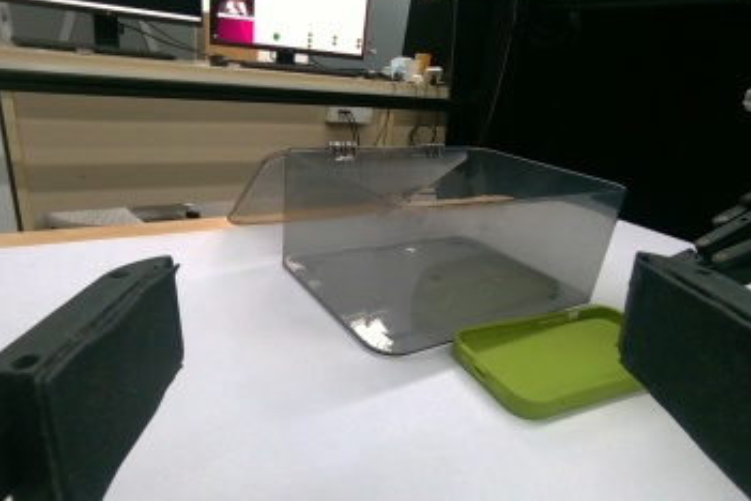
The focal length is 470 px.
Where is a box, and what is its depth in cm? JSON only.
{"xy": [446, 238], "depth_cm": 27.1}
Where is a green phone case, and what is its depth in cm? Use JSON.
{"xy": [542, 358], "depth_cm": 29.9}
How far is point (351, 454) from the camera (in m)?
0.212
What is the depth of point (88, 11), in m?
1.467
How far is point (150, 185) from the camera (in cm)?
140.4
